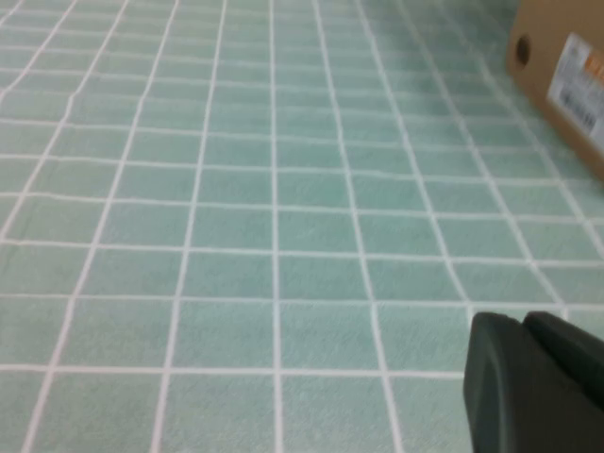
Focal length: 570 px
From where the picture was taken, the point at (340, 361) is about 25.6 cm away.
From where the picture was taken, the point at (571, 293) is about 30.0 cm away.
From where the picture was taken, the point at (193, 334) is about 26.2 cm away.
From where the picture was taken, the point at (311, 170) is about 37.1 cm away.
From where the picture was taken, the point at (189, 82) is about 45.1 cm away.
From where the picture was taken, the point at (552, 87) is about 43.4 cm away.
